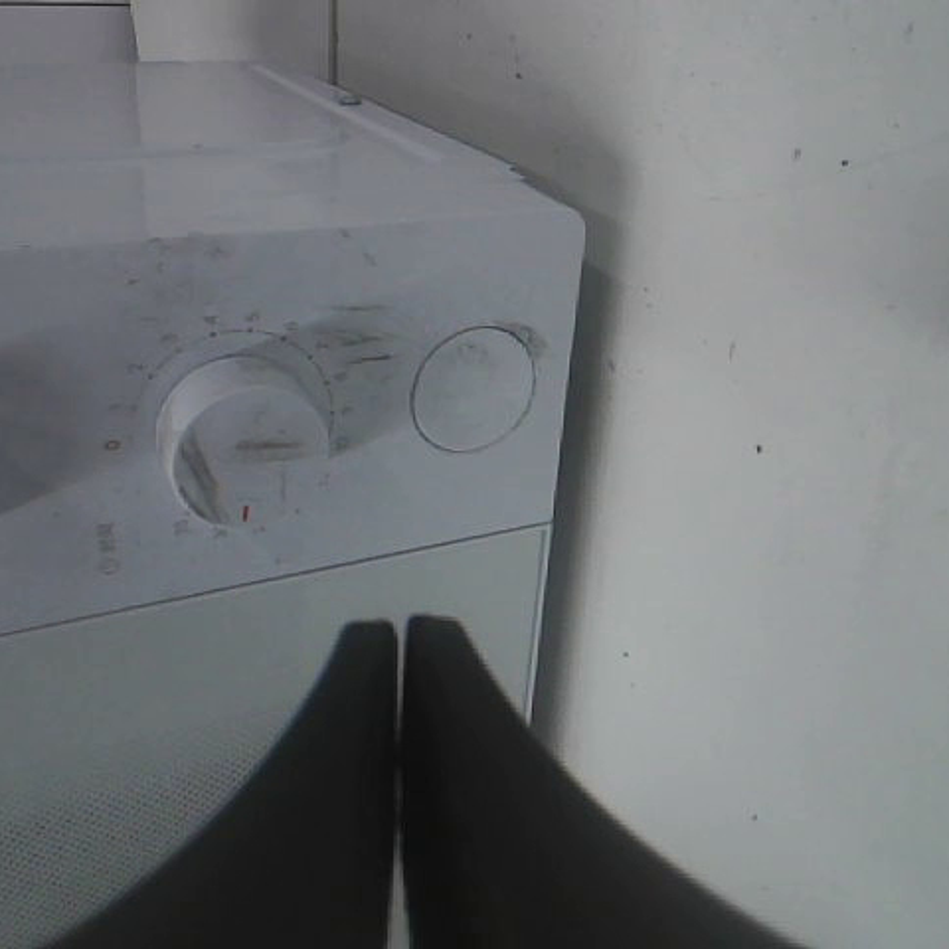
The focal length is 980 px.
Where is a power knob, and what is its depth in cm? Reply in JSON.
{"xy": [242, 430], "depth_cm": 21.6}
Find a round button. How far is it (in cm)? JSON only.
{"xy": [475, 384], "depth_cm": 25.3}
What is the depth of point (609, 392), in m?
0.279
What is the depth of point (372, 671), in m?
0.101
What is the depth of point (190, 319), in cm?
21.8
